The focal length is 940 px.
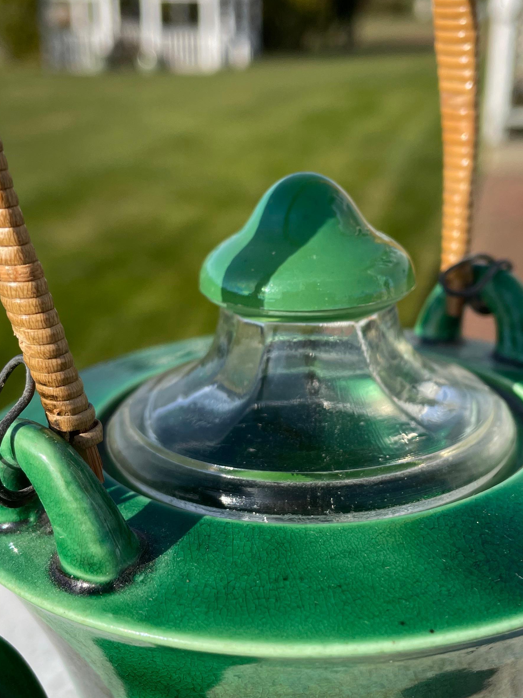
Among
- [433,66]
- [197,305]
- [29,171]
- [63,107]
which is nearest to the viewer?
[197,305]

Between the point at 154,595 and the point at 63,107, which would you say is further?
the point at 63,107

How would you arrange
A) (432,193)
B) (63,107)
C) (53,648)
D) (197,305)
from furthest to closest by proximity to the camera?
1. (63,107)
2. (432,193)
3. (197,305)
4. (53,648)

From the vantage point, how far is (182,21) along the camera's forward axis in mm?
18134

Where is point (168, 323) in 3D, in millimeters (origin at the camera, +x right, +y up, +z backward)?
(-391, 106, -3935)

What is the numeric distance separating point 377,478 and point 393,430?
0.06m

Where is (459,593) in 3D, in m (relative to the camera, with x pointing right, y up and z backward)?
(0.14, -0.17, -0.65)

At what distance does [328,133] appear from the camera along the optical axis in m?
8.52

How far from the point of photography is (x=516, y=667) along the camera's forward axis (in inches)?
28.2

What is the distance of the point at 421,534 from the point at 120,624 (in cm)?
24

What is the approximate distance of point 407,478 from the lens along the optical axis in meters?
0.78

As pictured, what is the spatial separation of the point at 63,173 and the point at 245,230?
6588 mm

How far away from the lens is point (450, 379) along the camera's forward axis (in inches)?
37.5

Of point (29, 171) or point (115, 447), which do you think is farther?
point (29, 171)

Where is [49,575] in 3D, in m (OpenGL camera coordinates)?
(-0.16, -0.17, -0.70)

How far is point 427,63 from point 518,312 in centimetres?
1505

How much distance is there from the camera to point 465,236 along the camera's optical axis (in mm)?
1114

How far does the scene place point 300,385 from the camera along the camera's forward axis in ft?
2.75

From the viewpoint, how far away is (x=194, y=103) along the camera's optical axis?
438 inches

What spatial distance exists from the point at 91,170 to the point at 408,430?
6.74m

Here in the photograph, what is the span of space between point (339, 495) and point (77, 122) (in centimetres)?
937

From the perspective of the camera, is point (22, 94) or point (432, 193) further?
point (22, 94)

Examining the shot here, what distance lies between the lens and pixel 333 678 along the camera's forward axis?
2.15 ft
